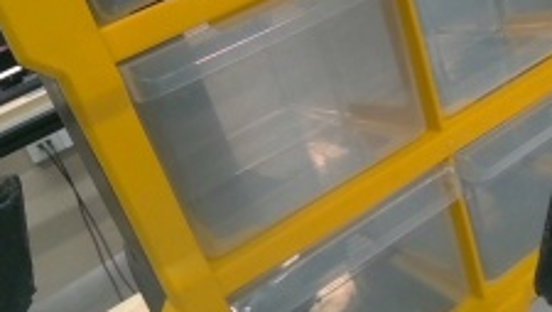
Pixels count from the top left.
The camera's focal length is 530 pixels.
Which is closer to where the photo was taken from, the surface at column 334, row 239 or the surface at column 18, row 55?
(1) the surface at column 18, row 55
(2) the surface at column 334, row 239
1

